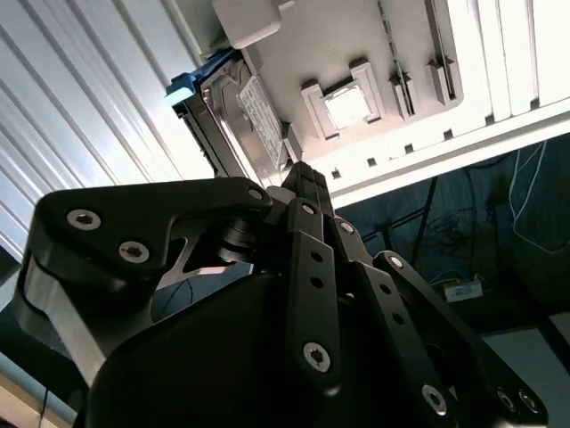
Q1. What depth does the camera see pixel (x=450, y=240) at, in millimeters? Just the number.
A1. 1407

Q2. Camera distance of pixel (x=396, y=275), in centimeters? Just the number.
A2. 11.5

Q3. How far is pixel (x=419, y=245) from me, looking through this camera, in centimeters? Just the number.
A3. 115.5

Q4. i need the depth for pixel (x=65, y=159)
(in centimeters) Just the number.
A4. 39.5

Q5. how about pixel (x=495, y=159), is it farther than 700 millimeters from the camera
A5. yes

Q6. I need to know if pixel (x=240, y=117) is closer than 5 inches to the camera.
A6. no

